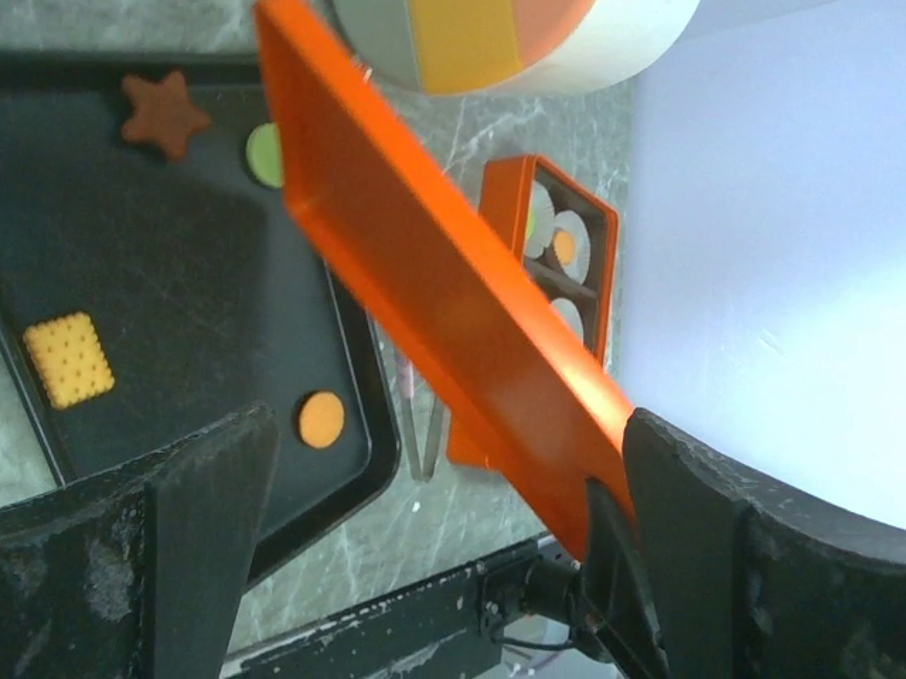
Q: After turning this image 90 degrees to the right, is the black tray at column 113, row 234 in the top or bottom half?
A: top
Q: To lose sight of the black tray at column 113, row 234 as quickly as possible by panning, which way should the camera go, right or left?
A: right
